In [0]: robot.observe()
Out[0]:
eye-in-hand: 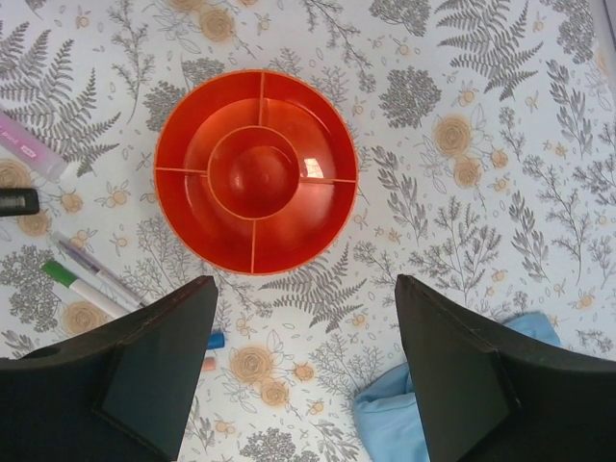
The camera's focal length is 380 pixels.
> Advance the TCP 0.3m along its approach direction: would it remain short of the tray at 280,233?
Nope.
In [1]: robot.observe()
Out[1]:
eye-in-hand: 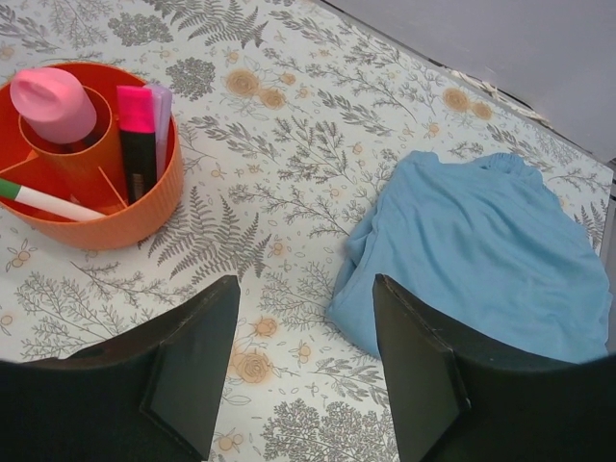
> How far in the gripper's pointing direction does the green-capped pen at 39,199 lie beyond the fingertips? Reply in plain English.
Estimated 0.121m.
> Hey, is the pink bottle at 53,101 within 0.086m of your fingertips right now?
Nope.
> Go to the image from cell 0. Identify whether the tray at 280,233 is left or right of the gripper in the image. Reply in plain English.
I'd say left.
